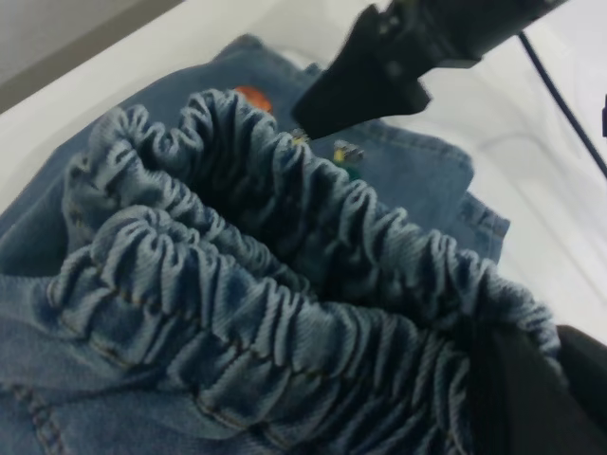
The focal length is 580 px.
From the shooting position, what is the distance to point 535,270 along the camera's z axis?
15.59 inches

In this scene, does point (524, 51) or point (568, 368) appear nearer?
point (568, 368)

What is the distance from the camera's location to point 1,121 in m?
0.330

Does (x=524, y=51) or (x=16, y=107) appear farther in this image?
(x=524, y=51)

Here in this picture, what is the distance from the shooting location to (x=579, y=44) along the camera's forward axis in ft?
1.666

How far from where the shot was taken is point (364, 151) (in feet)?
1.155

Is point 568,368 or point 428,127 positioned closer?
point 568,368

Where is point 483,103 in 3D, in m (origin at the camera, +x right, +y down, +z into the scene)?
(0.129, -0.098, 0.436)

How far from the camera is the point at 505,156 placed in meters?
0.424

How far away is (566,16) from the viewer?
1.698ft

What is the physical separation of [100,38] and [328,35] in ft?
0.503

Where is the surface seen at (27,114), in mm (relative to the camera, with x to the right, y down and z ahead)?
(-162, -69, 337)

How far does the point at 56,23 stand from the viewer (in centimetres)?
37.6

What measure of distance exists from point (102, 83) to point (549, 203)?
0.314 m

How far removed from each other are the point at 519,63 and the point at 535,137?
6.8 cm

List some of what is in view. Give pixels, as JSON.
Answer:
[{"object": "gathered elastic waistband", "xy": [285, 246]}]

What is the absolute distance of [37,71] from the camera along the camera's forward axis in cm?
36.1

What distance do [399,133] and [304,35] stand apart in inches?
4.07
